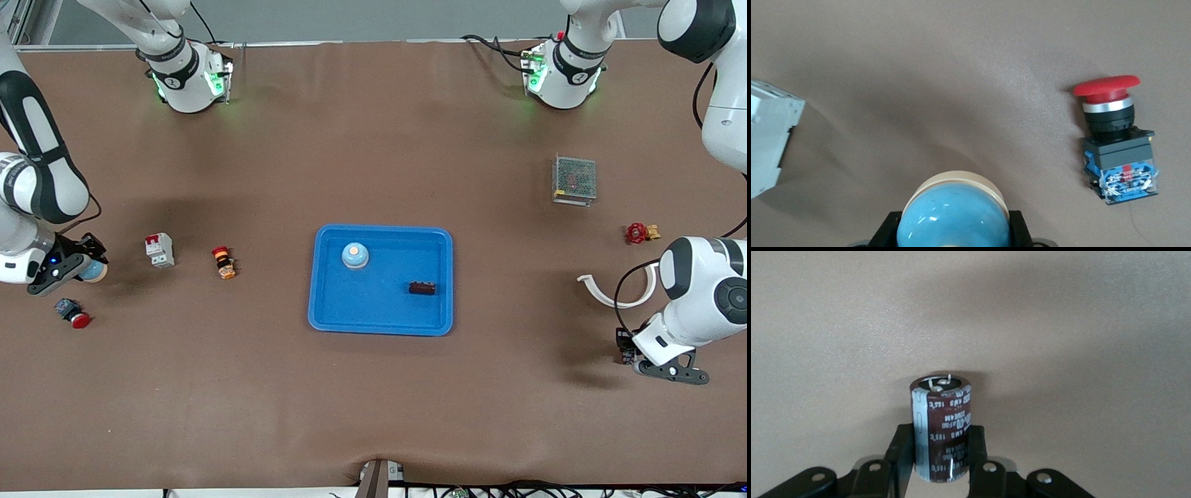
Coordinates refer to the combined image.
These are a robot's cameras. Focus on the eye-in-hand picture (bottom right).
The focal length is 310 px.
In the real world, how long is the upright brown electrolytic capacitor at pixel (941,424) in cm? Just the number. 5.3
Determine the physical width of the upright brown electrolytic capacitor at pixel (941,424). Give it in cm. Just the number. 2.6
